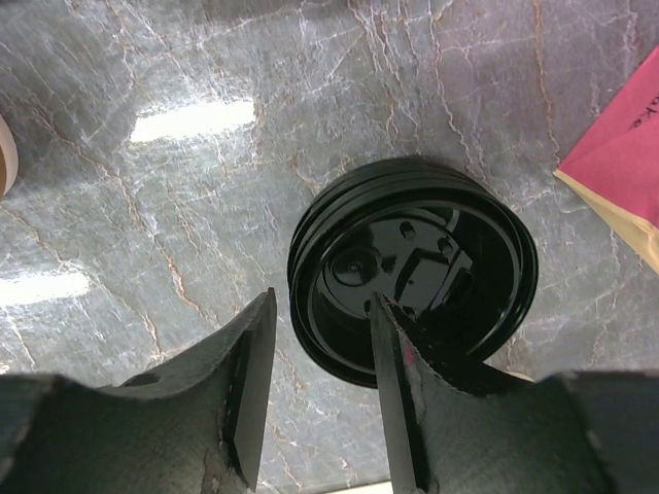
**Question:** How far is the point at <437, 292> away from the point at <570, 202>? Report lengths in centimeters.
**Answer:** ~7.8 centimeters

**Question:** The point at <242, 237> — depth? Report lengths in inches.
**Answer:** About 7.3 inches.

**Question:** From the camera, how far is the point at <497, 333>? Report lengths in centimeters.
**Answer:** 15.7 centimeters from the camera.

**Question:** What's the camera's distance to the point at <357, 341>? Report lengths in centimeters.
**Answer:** 16.8 centimeters or so.

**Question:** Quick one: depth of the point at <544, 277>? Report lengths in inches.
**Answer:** I'd estimate 7.9 inches.

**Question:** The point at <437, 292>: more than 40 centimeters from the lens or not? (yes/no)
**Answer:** no

